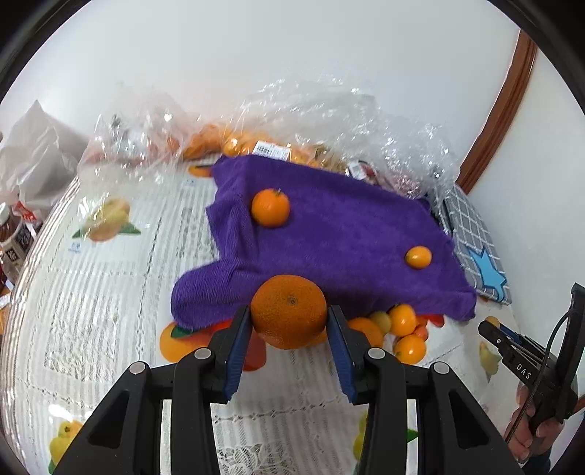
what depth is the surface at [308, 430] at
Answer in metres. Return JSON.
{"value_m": 0.129}

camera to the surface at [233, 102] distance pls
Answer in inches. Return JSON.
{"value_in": 13.1}

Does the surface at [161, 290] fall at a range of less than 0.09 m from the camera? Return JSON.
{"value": false}

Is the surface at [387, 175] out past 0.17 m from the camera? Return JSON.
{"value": true}

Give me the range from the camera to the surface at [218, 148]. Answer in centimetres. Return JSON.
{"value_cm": 33.6}

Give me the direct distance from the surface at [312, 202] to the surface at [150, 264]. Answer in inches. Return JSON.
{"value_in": 8.8}

